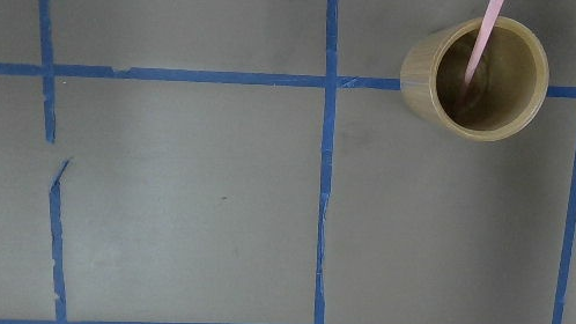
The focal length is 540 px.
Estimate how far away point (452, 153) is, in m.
0.50
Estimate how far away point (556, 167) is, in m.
0.51
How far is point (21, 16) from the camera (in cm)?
45.4
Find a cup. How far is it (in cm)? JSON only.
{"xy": [508, 89], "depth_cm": 42.2}
